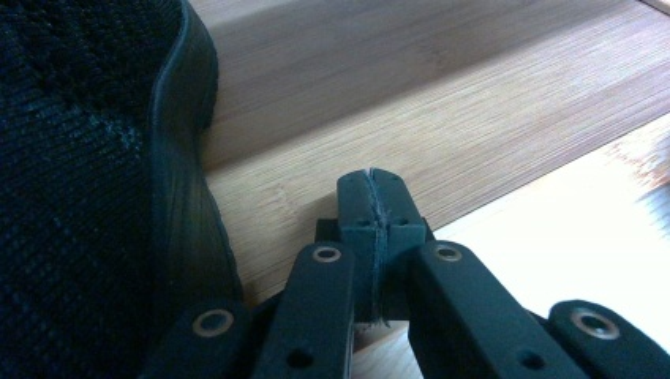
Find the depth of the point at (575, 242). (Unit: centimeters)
Looks like 10.9cm.
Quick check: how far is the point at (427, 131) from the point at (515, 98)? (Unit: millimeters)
Looks like 41mm.
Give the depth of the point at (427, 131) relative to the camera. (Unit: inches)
Looks like 5.3in.
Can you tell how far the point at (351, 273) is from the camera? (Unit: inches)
Looks like 2.6in.
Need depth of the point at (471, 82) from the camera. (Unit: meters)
Estimated at 0.147m.
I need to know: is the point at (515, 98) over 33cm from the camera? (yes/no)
No.
